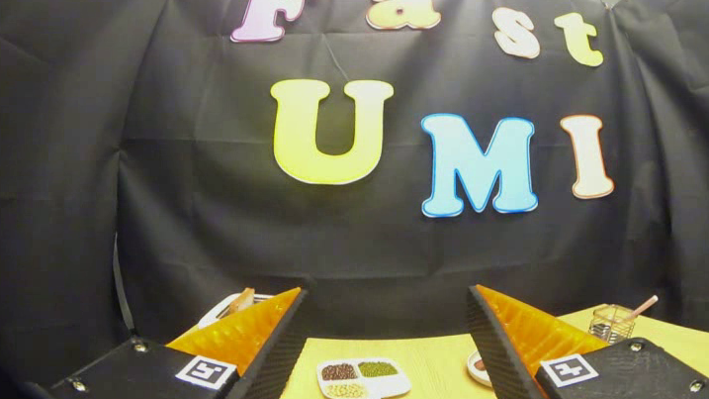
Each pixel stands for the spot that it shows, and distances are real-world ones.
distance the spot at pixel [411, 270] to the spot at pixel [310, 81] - 600 mm
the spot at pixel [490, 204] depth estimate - 769 mm
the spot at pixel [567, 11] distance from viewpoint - 841 mm
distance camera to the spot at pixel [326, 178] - 762 mm
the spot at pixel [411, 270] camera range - 757 mm
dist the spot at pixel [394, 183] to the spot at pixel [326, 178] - 160 mm
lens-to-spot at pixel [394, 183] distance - 768 mm
